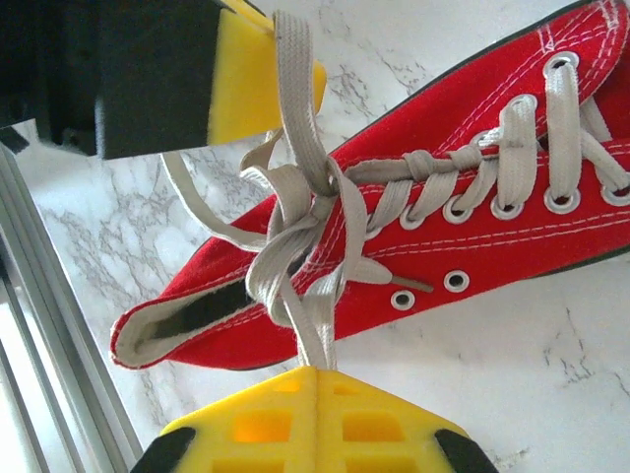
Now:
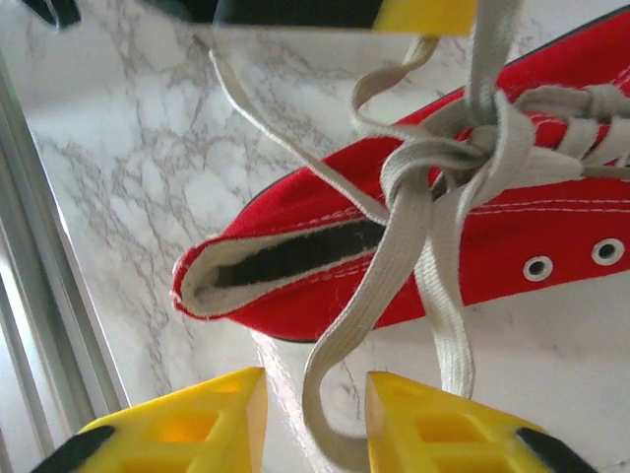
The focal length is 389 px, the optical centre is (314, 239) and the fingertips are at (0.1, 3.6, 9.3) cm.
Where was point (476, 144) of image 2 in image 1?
[316, 215]
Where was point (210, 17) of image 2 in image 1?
[94, 154]
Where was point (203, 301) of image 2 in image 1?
[139, 352]
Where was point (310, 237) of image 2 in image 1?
[218, 292]
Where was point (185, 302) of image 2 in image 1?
[120, 357]
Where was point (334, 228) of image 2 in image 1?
[235, 283]
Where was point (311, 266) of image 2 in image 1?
[215, 319]
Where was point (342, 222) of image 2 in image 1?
[240, 278]
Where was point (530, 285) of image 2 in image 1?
[399, 313]
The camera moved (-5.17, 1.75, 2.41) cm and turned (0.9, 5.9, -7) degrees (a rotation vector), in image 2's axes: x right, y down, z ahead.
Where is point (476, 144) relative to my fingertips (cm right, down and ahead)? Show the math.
In image 1: (316, 215)
Lens distortion: small
With the camera's turn undone = (316, 215) rotated by (-0.9, -5.9, 7) degrees = (278, 219)
Parallax in x = 278 - 476 = -198 px
Pixels from centre = 278 - 314 = -36 px
Depth = (focal length * move right - pixels from centre * move ahead) / parallax = (389 * (-5.17) - (-36) * 2.41) / (-198) = (-2011.13 - (-86.76)) / (-198) = -1924.37 / (-198) = 9.7 cm
Right of the camera = (x - centre x) * depth / focal length = (476 - 314) * 9.7 / 389 = 4.0 cm
Down from the camera = (y - centre y) * depth / focal length = (144 - 239) * 9.7 / 389 = -2.4 cm
Offset = (right, down, depth) - fingertips = (4.0, -2.4, 9.7) - (0.1, 3.6, 9.3) = (3.9, -6.0, 0.4) cm
Would the fingertips close on that exact spot? no
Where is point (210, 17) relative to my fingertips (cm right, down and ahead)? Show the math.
In image 1: (94, 154)
Lens distortion: small
With the camera's turn undone = (94, 154) rotated by (-0.9, -5.9, 7) degrees = (52, 125)
Parallax in x = 52 - 210 = -158 px
Pixels from centre = 52 - 314 = -262 px
Depth = (focal length * move right - pixels from centre * move ahead) / parallax = (389 * (-5.17) - (-262) * 2.41) / (-158) = (-2011.13 - (-631.42)) / (-158) = -1379.71 / (-158) = 8.7 cm
Right of the camera = (x - centre x) * depth / focal length = (210 - 314) * 8.7 / 389 = -2.3 cm
Down from the camera = (y - centre y) * depth / focal length = (17 - 239) * 8.7 / 389 = -5.0 cm
Offset = (right, down, depth) - fingertips = (-2.3, -5.0, 8.7) - (0.1, 3.6, 9.3) = (-2.4, -8.6, -0.6) cm
Would the fingertips close on that exact spot? no
